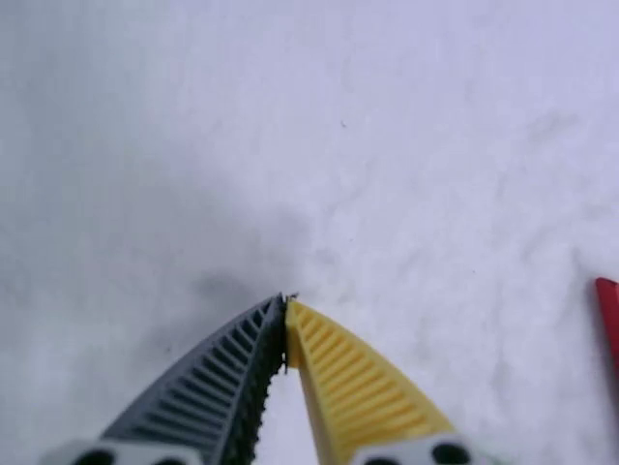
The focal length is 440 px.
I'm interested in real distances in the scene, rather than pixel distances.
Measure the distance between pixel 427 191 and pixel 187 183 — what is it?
7.4 centimetres

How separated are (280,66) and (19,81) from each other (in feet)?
0.261

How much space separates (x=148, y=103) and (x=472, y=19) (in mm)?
101

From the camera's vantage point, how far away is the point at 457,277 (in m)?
0.137

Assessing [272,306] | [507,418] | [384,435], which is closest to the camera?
[384,435]

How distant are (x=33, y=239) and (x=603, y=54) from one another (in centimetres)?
18.4

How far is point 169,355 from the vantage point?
13.9 centimetres

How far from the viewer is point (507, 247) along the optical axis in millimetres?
136

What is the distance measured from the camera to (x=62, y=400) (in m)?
0.139

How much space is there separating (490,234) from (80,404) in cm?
14.0

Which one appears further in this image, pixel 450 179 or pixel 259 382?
pixel 450 179

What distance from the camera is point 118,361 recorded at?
139 millimetres

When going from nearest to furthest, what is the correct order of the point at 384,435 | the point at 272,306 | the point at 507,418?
the point at 384,435 < the point at 272,306 < the point at 507,418

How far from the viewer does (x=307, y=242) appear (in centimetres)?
13.6

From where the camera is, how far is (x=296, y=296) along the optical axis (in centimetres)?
13.8

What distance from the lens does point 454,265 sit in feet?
0.449

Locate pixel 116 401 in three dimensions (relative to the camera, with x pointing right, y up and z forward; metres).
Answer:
(-0.061, -0.053, 0.140)

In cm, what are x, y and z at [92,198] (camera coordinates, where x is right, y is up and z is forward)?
(-6.7, 1.1, 13.5)

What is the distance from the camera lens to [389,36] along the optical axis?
0.433 feet

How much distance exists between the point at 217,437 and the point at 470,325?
0.089m

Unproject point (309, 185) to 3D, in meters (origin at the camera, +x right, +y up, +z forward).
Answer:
(0.000, 0.015, 0.135)

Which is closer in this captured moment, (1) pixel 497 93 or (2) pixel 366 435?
(2) pixel 366 435

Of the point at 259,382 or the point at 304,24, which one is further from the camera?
the point at 304,24
